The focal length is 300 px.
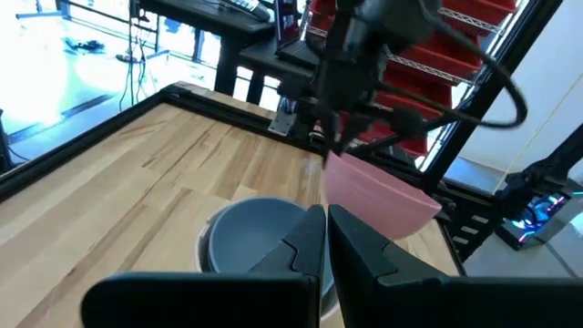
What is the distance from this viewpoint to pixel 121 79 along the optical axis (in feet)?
9.01

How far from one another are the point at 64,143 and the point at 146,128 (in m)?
0.16

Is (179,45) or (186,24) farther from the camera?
(179,45)

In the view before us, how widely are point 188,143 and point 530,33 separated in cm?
74.1

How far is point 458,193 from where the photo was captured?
808 mm

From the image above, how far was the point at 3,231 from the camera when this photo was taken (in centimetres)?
36.0

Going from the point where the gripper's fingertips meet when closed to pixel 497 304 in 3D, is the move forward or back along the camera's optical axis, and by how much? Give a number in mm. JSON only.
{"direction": "back", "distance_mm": 74}

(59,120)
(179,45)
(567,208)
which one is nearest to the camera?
(59,120)

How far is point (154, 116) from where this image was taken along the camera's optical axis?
0.69m

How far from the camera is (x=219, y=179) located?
571 millimetres

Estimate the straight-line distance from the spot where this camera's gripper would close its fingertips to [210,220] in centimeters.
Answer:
27.8

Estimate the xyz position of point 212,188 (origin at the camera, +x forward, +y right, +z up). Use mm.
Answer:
(546, -151, -39)

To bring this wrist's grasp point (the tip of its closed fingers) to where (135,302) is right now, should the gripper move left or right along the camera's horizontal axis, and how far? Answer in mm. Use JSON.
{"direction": "left", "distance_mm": 29}

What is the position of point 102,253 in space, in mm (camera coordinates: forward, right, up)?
(376, -247, -112)

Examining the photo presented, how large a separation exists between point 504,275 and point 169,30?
3.92m

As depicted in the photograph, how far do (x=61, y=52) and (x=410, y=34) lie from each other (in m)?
3.57

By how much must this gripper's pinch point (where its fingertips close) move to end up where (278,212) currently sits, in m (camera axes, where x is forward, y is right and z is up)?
(0.285, -0.031, -0.042)

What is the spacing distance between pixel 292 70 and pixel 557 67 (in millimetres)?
2663

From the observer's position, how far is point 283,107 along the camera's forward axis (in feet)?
2.87

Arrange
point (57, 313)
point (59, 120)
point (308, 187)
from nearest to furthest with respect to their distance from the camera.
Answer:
point (57, 313) → point (308, 187) → point (59, 120)

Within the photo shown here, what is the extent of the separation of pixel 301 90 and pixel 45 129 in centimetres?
218.8

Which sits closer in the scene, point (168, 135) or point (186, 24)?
point (168, 135)

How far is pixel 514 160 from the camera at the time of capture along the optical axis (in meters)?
2.92

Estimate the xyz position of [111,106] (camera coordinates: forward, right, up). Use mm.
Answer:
(2343, -1463, 488)

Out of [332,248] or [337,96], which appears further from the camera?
[337,96]

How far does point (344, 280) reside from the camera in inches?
3.05

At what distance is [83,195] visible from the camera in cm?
44.0
